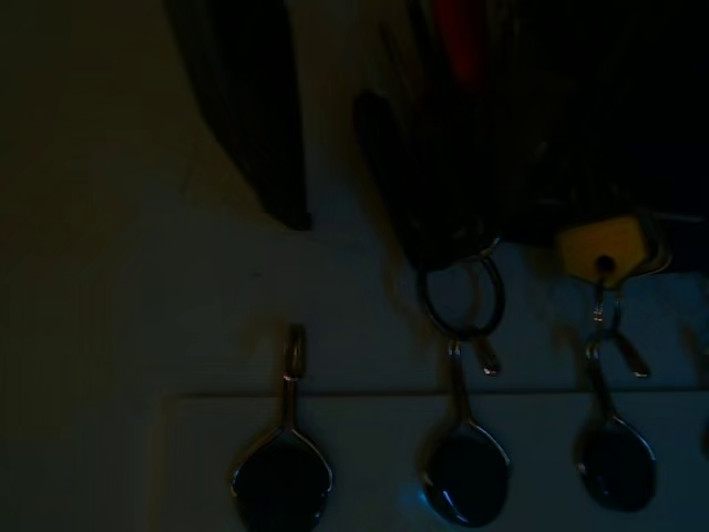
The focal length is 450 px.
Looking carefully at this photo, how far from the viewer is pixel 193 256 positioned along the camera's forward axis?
0.314 ft

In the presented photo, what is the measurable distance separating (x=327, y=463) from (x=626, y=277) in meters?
0.076

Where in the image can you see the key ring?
(459, 294)

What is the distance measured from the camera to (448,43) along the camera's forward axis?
9.9 cm

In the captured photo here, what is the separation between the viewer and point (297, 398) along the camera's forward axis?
92 mm

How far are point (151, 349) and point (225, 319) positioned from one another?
0.052ft

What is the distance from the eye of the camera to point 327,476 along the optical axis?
89mm

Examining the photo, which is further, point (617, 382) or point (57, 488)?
point (617, 382)

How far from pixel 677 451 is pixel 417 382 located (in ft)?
0.217

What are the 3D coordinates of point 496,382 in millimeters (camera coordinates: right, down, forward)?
(32, 27, 101)

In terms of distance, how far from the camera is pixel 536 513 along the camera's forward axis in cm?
10.1

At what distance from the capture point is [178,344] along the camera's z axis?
0.304ft

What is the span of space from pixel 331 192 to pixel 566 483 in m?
0.088

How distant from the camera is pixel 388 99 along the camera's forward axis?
10.0 cm

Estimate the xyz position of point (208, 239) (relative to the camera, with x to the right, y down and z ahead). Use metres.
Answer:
(-0.032, -0.004, 0.097)

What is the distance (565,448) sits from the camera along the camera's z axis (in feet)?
0.346
